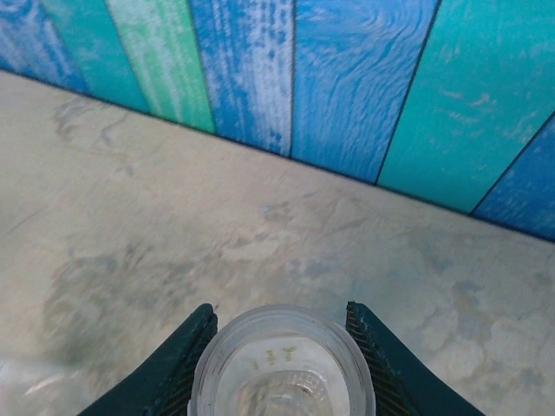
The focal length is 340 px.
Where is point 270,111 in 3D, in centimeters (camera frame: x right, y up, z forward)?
(-0.7, 9.4, 33.6)

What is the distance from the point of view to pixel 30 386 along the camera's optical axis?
0.251m

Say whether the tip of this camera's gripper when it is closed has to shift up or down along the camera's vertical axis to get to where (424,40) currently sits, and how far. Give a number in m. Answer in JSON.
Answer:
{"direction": "up", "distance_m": 0.143}

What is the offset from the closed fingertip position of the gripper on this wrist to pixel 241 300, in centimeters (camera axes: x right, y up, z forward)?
(-3.1, -4.4, 18.2)

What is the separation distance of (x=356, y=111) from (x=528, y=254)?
7.55 inches

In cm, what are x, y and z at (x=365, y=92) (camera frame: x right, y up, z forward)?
(7.1, 9.2, 27.4)

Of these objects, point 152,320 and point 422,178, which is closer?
point 152,320

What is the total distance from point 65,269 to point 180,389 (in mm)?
293

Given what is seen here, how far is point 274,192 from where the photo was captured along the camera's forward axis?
332mm

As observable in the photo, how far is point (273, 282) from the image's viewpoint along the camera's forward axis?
28.5cm

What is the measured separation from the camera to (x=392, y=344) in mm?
68

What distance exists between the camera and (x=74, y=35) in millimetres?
370

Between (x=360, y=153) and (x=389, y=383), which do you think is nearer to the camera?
(x=389, y=383)

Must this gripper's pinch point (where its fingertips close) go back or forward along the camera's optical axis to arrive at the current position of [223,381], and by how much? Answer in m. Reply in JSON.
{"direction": "back", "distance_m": 0.020}

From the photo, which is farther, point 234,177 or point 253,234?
point 234,177

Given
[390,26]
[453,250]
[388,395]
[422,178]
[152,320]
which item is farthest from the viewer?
[422,178]

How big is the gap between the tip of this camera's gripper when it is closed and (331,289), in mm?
193

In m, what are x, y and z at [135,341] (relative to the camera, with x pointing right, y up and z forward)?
(-0.111, -0.106, 0.264)

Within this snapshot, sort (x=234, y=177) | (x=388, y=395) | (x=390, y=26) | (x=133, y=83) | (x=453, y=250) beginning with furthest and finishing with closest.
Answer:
1. (x=133, y=83)
2. (x=234, y=177)
3. (x=453, y=250)
4. (x=390, y=26)
5. (x=388, y=395)

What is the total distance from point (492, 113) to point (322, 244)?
165mm

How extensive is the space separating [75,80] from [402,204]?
1.401 ft

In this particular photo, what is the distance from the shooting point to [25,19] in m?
0.381

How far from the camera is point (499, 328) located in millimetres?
258

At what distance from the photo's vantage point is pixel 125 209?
0.329 metres

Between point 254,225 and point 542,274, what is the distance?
0.247m

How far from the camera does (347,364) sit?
73 mm

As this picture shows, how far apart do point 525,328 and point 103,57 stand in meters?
0.480
